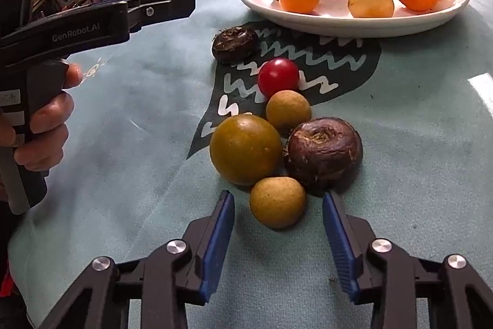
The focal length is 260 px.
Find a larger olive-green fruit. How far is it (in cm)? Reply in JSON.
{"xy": [246, 148], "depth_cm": 12.5}
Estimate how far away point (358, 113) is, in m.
0.16
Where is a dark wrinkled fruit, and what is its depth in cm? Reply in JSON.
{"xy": [235, 45], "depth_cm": 21.0}
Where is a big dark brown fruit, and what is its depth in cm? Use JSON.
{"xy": [324, 149], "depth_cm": 12.4}
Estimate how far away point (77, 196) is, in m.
0.16
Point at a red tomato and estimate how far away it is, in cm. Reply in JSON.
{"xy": [279, 75], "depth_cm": 16.8}
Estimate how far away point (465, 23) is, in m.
0.19
